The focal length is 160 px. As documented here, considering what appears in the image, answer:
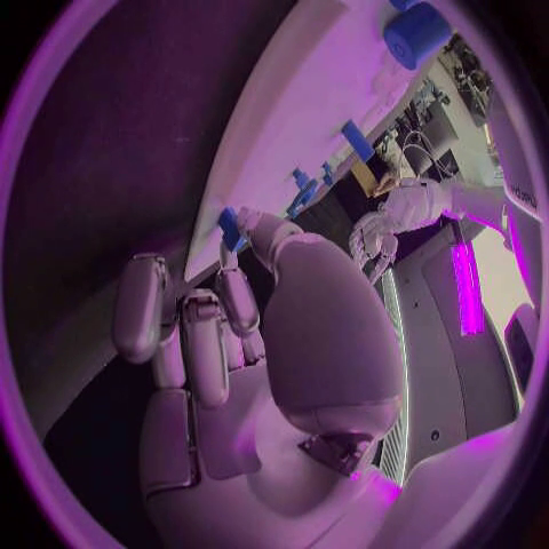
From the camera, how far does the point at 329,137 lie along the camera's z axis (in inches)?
4.78

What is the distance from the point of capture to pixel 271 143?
0.076m

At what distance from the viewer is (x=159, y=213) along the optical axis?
0.255 ft

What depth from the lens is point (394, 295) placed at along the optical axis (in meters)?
1.961

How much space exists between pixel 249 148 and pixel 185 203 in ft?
0.170

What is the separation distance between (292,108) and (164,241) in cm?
10.9

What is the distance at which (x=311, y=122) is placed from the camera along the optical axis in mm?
83

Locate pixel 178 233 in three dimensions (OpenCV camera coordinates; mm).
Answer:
(-71, -26, 108)

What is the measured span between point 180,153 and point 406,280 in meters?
2.935

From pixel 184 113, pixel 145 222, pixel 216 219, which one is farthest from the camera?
pixel 216 219

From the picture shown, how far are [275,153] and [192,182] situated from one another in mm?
53

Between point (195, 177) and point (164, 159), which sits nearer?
point (164, 159)

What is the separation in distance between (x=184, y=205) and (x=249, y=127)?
0.058 m

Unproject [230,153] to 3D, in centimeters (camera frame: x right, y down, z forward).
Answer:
(-2.2, -5.4, 7.5)

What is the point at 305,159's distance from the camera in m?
0.130

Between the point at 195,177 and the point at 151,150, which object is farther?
the point at 195,177

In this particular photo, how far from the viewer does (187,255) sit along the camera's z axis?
0.141m

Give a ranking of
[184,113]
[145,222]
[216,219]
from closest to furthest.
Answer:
[184,113] < [145,222] < [216,219]

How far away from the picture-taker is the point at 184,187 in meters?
0.079

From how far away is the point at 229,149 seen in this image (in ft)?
0.241

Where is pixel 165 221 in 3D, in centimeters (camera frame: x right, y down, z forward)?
(-6.9, -2.8, 8.6)

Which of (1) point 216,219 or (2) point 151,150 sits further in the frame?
(1) point 216,219
